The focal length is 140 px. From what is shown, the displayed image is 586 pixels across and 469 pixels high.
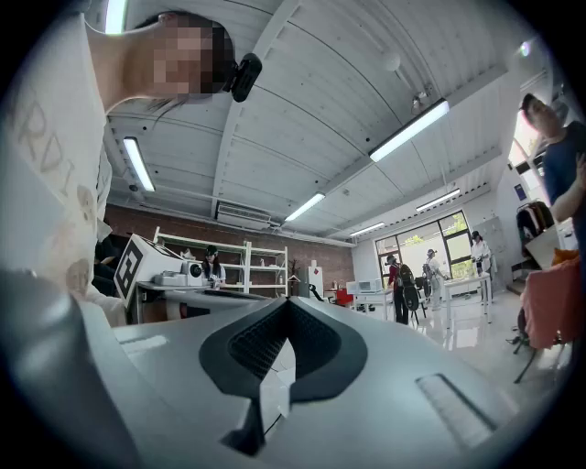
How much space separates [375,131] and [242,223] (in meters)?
3.382

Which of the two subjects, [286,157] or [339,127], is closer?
[339,127]

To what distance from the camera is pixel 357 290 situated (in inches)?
105.43

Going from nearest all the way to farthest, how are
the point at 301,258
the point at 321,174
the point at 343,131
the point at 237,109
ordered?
the point at 237,109 < the point at 343,131 < the point at 321,174 < the point at 301,258

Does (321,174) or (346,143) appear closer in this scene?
(346,143)

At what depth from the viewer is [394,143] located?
1256mm

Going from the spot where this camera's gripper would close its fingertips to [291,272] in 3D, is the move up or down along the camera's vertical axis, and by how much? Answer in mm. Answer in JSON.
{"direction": "down", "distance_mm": 1168}

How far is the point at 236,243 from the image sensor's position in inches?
143.28

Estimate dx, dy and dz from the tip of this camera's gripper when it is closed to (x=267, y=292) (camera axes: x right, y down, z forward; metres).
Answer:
(-0.605, 1.637, 3.459)

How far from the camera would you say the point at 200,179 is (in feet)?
7.543

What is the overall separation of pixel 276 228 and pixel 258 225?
0.552 m

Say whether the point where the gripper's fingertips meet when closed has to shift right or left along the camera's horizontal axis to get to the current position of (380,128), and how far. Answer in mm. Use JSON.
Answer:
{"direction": "right", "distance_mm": 1217}

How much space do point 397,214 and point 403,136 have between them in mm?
3556

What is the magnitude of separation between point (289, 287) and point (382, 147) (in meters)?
3.751

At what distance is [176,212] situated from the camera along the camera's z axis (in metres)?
2.896

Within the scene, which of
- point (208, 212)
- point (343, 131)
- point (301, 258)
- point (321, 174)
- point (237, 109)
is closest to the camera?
point (237, 109)

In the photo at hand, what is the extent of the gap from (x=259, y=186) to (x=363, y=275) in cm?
539.5

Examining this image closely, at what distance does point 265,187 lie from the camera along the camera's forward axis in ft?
8.794

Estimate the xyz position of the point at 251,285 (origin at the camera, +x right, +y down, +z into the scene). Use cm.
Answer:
(-88.1, 123.8, 295.7)

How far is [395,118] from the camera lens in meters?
1.229

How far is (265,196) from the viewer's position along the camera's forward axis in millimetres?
2993

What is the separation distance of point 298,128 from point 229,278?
3429 mm

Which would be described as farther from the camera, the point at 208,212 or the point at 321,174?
the point at 208,212

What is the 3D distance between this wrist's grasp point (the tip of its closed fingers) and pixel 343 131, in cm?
210.8

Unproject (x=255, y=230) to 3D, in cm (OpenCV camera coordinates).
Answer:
(-99.3, -1.0, 393.3)

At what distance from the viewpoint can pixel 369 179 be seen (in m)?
2.434

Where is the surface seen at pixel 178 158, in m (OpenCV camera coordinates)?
(-1.821, -1.182, 1.731)
